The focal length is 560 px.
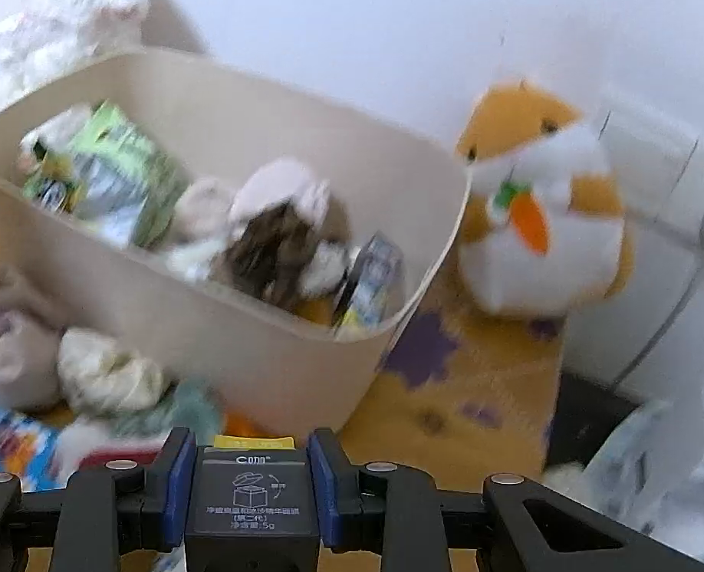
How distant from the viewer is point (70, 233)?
0.254 meters

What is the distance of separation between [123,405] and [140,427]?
14mm

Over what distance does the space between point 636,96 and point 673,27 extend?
0.207ft

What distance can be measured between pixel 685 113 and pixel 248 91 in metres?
0.331

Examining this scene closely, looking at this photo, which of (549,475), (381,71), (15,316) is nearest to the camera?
(15,316)

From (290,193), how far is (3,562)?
1.098 feet

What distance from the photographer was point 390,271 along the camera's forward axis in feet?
1.241

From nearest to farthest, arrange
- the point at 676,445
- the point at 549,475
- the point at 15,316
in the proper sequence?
the point at 15,316, the point at 676,445, the point at 549,475

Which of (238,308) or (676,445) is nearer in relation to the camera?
(238,308)

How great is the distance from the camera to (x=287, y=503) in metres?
0.104

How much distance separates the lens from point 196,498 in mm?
102

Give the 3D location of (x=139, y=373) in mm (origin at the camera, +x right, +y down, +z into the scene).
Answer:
(-110, 46, 283)

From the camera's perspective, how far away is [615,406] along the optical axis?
0.470 metres

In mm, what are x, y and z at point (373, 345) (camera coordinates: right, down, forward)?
(10, 26, 252)

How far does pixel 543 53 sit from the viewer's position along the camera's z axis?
0.386 m

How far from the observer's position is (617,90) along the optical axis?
1.247 feet

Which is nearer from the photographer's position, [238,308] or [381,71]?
[238,308]

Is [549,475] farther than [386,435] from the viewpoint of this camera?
Yes

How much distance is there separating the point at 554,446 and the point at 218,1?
1.505 feet

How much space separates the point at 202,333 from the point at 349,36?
28.6cm

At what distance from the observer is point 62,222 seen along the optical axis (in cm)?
25.1

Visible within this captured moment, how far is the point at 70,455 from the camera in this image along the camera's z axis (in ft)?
0.721

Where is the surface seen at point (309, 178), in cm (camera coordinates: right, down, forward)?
(-2.8, -7.4, 39.0)
